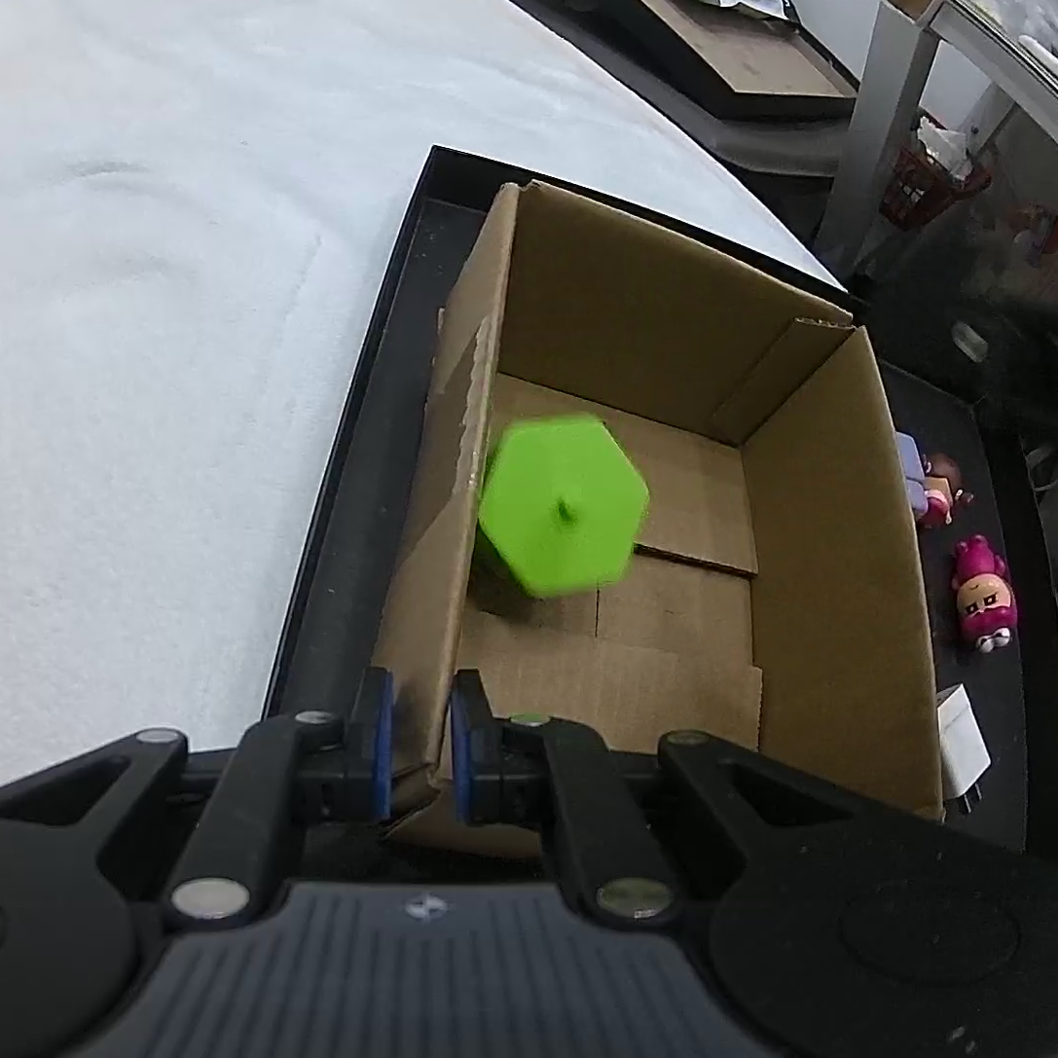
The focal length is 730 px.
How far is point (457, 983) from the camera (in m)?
0.049
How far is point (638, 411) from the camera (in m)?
0.300
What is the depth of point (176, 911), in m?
0.057
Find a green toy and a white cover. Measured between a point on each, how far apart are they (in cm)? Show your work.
Green toy: pixel (564, 499), depth ≈ 21.8 cm
White cover: pixel (12, 473), depth ≈ 24.7 cm
Gap across the image ≈ 20.2 cm
Depth gap = 24.7 - 21.8 = 2.9 cm
Total distance = √(gap across the image² + depth gap²) = √(20.2² + 2.9²) = 20.4 cm
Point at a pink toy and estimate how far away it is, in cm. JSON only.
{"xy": [985, 601], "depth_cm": 29.1}
